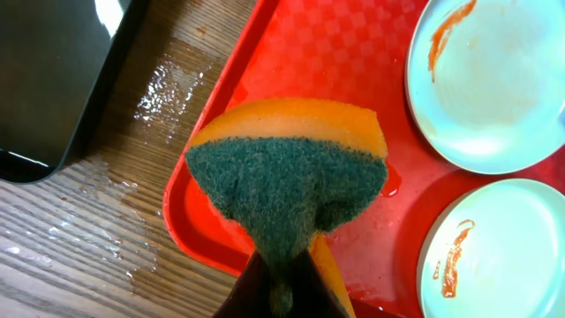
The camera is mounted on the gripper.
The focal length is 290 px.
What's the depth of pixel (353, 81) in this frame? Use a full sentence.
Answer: Pixel (353, 81) lies at roughly 25.0 cm from the camera.
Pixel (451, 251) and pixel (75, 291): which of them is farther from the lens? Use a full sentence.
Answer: Between pixel (451, 251) and pixel (75, 291), the object deeper in the scene is pixel (451, 251).
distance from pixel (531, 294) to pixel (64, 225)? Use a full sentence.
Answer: Taking depth into account, pixel (531, 294) and pixel (64, 225) are 44.7 cm apart.
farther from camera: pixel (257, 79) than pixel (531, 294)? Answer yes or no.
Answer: No.
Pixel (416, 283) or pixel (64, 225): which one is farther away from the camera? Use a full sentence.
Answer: Out of pixel (416, 283) and pixel (64, 225), the one further from the camera is pixel (416, 283).
